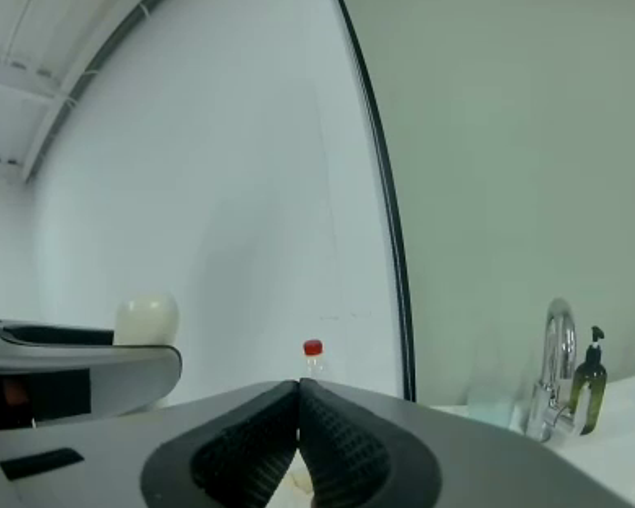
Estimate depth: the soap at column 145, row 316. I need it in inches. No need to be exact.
Approximately 5 in
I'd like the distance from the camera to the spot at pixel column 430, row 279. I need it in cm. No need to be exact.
Approximately 62 cm
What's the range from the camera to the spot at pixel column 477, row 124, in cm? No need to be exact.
Approximately 57 cm
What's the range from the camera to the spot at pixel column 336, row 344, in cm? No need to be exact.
Approximately 53 cm
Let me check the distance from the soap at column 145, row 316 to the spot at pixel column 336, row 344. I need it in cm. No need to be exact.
Approximately 47 cm
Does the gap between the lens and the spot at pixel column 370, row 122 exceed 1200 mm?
No
